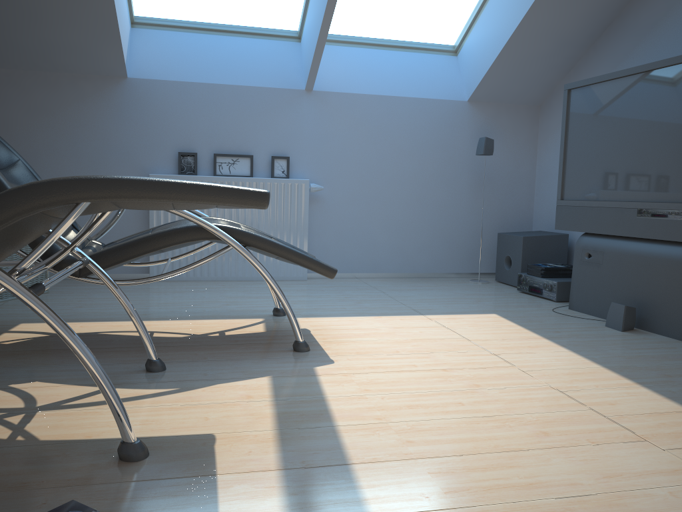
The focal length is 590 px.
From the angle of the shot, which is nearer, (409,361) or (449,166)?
(409,361)

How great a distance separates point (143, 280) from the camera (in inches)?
97.2

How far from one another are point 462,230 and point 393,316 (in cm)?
195

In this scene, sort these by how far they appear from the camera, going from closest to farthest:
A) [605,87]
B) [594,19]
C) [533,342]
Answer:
[533,342], [605,87], [594,19]

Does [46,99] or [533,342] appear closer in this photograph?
[533,342]

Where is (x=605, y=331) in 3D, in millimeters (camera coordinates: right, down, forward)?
(1407, 403, 3147)

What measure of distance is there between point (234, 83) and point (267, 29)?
0.64 meters

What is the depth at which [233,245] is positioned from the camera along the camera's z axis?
2.47m

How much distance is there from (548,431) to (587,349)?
1.13 meters

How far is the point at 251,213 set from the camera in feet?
14.9

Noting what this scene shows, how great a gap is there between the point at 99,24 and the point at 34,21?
40 cm

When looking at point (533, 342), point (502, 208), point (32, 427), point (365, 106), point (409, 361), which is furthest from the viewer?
point (502, 208)

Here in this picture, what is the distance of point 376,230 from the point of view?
492 cm

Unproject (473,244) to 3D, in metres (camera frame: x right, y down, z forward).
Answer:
(1.16, -0.10, 5.14)

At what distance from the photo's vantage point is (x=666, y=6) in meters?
3.75

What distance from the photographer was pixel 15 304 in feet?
11.3

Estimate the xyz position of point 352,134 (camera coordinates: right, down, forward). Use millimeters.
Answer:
(95, -986, 4794)

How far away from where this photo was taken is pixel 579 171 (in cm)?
375

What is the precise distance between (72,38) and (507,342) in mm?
3390

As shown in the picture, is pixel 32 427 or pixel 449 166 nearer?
pixel 32 427

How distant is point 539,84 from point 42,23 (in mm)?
3706

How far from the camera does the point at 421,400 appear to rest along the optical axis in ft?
6.57

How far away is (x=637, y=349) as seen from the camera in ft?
9.15
